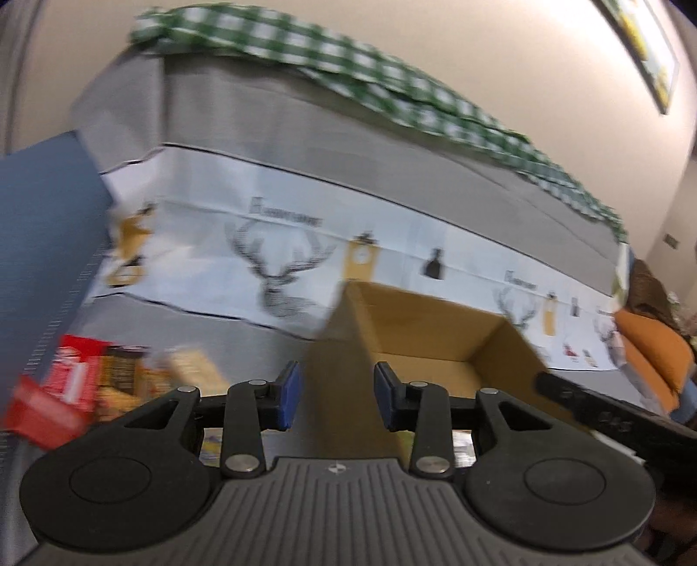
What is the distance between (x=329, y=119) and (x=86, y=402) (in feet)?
1.735

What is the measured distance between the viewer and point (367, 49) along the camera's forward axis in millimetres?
484

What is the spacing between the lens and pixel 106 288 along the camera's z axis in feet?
1.164

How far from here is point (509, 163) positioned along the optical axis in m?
0.628

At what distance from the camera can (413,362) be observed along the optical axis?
45.0 centimetres

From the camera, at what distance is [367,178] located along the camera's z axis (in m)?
0.558

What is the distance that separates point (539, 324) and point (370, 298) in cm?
66.0

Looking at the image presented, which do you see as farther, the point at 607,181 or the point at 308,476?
the point at 607,181

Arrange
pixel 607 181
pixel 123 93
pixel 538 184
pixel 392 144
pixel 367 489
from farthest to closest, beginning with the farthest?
pixel 607 181, pixel 538 184, pixel 392 144, pixel 123 93, pixel 367 489

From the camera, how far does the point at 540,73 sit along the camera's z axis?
0.654m

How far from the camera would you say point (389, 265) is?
617 mm

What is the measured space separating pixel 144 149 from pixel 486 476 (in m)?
0.502

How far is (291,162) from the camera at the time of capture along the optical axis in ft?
1.669

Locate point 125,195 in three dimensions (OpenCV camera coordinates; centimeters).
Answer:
(-27.7, -12.5, 34.0)

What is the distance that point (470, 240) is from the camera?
0.674 metres

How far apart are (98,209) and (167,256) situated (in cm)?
15.2

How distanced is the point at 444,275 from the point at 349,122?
0.368 meters

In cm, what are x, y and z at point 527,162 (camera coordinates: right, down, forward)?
(45.3, -31.1, 64.2)

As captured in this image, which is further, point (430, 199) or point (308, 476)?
point (430, 199)

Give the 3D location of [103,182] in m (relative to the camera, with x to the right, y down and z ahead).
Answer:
(-0.303, -0.141, 0.318)

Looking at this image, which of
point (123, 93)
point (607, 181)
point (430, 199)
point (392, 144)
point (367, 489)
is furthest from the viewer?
point (607, 181)

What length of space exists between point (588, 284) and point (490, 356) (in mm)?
801

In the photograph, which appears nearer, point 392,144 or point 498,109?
point 392,144
